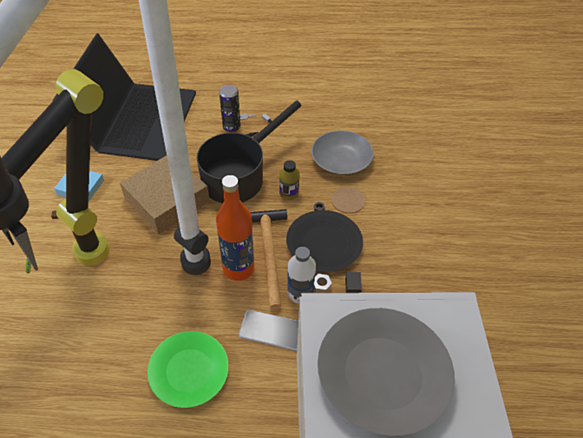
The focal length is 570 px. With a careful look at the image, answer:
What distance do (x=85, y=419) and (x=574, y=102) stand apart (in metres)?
1.57

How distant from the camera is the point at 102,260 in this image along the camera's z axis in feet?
4.41

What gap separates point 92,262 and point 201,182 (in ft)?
1.09

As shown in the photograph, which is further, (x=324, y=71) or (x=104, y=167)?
(x=324, y=71)

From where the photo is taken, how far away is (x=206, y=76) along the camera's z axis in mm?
1802

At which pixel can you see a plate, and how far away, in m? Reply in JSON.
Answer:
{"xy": [386, 371], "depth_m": 0.933}

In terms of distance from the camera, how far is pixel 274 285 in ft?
4.22

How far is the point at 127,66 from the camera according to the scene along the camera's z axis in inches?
72.09

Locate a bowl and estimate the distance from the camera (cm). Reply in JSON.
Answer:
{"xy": [342, 152], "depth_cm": 158.7}

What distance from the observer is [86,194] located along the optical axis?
1.21 metres

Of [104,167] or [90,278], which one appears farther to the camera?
[104,167]

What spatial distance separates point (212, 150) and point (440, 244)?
0.63 m

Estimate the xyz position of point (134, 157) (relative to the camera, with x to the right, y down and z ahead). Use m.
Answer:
(-0.437, -0.171, 1.566)

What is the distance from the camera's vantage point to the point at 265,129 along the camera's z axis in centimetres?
149.8

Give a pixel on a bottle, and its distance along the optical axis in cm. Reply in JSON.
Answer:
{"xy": [289, 181], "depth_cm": 142.5}

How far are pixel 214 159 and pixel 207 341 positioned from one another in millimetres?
541

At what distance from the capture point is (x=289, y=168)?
1.41m

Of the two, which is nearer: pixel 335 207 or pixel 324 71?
pixel 335 207

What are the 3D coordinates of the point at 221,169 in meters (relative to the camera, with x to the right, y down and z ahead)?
(-0.190, -0.133, 1.540)

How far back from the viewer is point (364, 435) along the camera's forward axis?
0.87m
